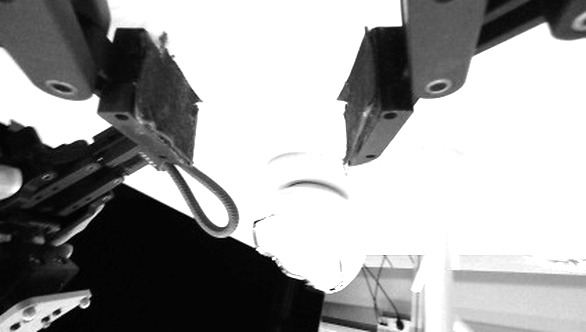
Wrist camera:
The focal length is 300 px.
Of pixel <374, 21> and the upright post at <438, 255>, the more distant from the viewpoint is the upright post at <438, 255>.
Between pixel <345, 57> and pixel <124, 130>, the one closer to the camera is pixel <124, 130>.
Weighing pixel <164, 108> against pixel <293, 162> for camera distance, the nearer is pixel <164, 108>.
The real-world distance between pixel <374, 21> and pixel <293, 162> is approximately 177 mm.
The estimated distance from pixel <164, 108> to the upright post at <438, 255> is 230 mm.
